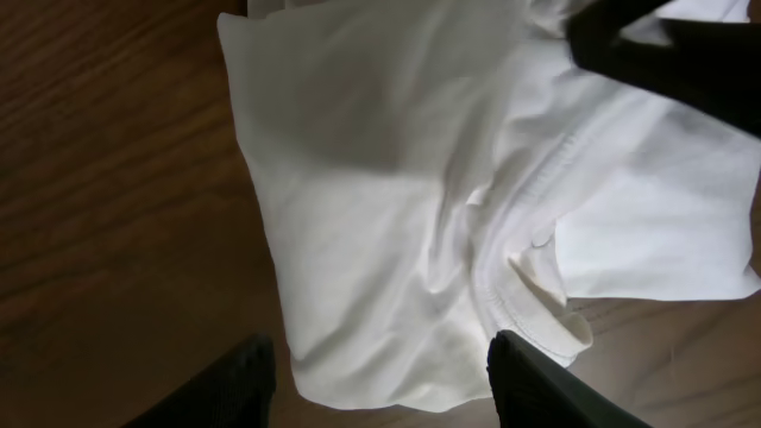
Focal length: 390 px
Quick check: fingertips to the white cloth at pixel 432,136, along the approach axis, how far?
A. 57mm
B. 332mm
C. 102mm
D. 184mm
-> C
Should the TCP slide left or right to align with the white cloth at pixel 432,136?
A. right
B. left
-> A
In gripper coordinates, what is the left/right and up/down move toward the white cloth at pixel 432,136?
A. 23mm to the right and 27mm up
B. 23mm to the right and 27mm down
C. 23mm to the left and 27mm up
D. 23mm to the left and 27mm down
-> A
